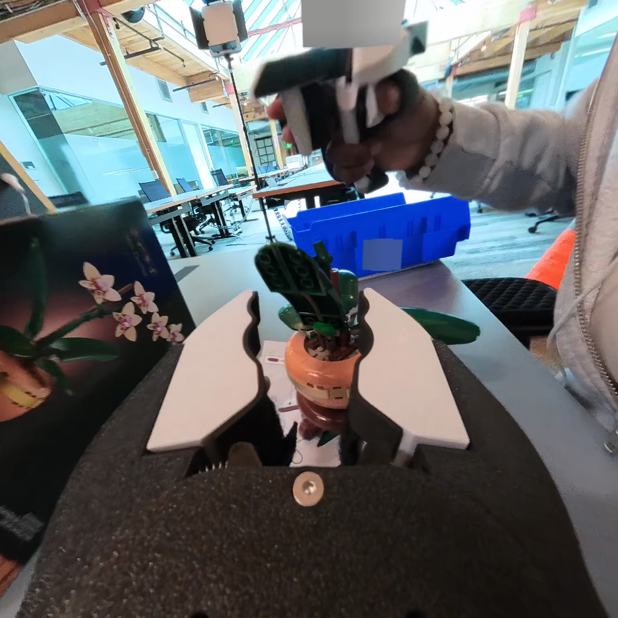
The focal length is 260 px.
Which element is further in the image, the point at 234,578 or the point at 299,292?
the point at 299,292

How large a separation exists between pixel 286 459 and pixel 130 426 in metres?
0.16

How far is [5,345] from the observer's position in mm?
163

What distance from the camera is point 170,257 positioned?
3765mm

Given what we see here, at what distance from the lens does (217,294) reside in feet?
1.66

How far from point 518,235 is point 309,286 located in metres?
2.91

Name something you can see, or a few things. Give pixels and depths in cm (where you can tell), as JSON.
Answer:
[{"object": "black Lego box", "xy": [83, 317], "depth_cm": 20.8}, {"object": "terracotta pot", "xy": [317, 366], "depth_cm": 17.4}, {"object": "blue bin", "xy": [378, 234]}, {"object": "white instruction sheet", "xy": [274, 361], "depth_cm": 29.9}, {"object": "large dark green leaf", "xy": [294, 277], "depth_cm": 12.6}]

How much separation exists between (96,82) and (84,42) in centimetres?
48.7

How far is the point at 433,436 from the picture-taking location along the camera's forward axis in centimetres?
6.2

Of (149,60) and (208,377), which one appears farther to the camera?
(149,60)

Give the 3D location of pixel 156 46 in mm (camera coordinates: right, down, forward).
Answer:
(-2631, -4521, 4466)

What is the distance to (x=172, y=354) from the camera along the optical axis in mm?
88

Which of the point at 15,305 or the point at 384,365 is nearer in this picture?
the point at 384,365

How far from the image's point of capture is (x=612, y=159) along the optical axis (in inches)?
7.21

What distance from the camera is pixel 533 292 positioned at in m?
0.41

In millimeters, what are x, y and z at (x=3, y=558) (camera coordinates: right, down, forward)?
(-183, 150, 156)

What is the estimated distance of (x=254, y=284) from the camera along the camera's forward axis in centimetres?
52.3

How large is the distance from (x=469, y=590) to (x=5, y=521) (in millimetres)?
255
